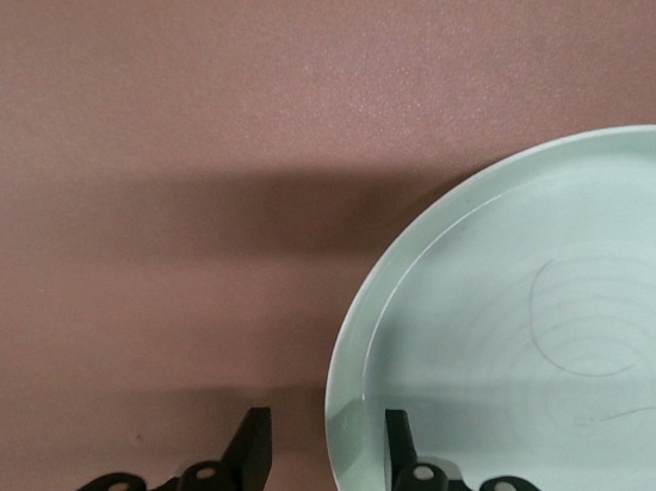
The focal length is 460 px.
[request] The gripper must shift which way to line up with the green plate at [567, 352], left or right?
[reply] right
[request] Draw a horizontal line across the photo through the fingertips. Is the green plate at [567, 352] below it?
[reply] no
